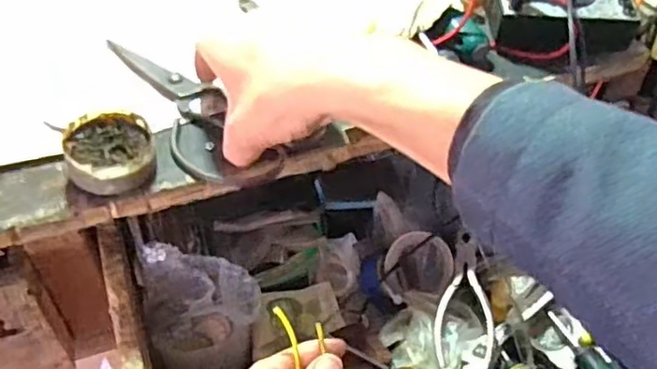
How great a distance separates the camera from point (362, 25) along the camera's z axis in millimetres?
507

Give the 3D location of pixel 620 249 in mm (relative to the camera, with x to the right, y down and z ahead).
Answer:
(113, 25, 247)

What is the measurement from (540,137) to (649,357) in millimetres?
97

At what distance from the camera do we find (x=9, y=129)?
1.401 feet

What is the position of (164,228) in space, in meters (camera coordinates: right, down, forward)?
(-0.136, 0.037, 0.527)

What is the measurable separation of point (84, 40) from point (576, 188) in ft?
1.30

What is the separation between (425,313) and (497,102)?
27.0 cm

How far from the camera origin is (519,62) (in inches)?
19.41

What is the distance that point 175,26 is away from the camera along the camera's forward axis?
51.6cm

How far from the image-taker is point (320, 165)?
1.409ft

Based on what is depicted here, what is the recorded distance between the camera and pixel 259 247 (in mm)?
526

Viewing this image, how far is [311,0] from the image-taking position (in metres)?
0.54

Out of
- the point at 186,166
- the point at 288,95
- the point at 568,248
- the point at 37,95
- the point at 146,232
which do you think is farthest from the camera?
the point at 146,232

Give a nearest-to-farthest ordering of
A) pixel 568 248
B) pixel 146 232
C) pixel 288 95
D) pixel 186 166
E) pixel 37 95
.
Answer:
pixel 568 248 < pixel 288 95 < pixel 186 166 < pixel 37 95 < pixel 146 232

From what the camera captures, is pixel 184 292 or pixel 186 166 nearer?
pixel 186 166

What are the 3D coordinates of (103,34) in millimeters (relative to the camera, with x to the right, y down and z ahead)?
(-179, -119, 505)

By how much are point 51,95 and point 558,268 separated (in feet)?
1.19

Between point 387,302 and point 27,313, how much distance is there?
28.0 centimetres

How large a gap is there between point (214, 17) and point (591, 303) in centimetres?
38.2

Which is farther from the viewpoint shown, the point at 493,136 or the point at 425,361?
the point at 425,361

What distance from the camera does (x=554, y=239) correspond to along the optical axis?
0.26 metres

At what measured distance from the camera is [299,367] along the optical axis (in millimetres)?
336
